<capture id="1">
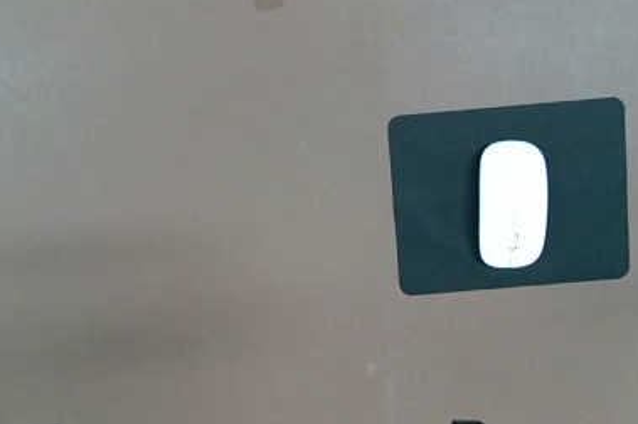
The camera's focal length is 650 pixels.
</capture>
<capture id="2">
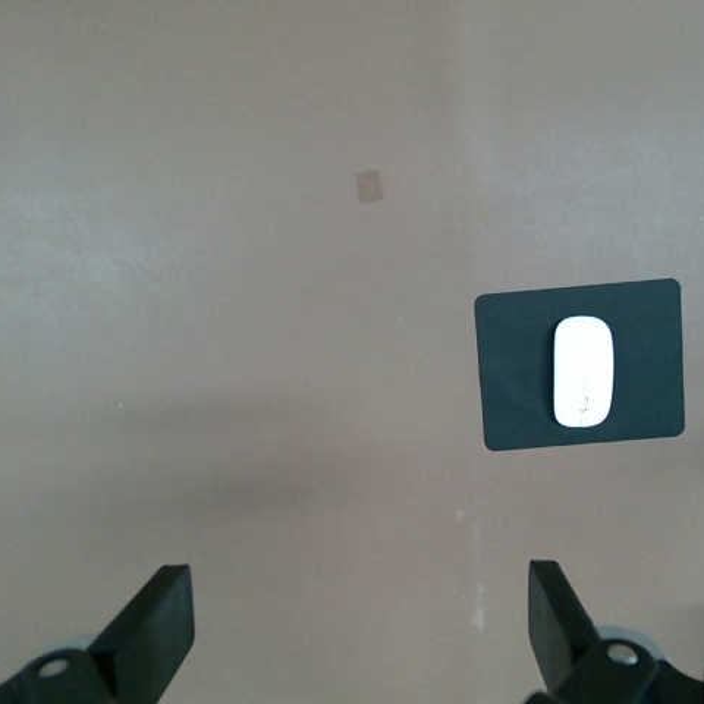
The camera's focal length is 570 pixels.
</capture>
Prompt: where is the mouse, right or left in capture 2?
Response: right

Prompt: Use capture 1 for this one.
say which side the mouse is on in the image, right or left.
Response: right

